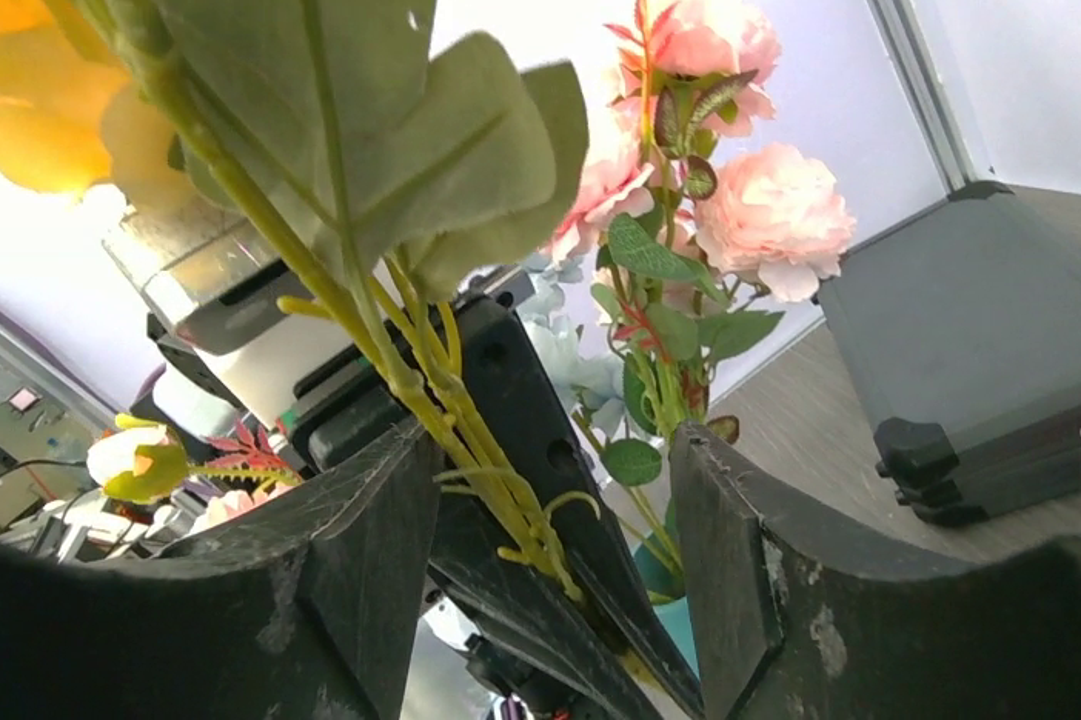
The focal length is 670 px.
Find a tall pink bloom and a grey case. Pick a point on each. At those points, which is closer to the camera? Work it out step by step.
Tall pink bloom: pixel (773, 220), depth ≈ 26.8 cm
Grey case: pixel (973, 308), depth ≈ 57.0 cm
Depths: 26.8 < 57.0
Closer to the camera: tall pink bloom
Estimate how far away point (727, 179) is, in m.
0.270
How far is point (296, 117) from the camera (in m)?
0.095
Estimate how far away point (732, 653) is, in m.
0.095
